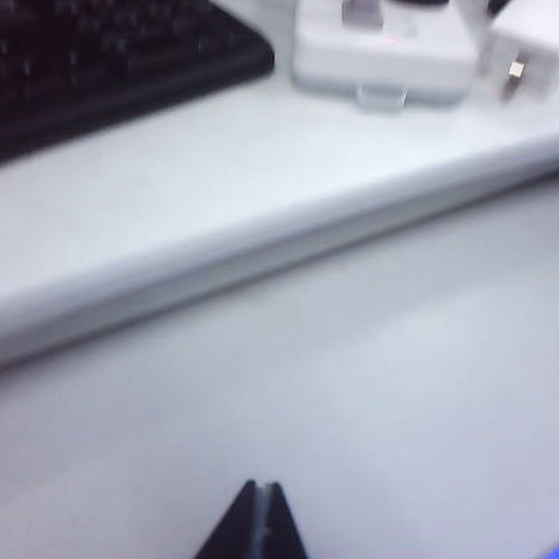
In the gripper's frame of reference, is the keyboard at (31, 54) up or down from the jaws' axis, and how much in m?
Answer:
0.041 m up
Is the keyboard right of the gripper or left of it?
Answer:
left
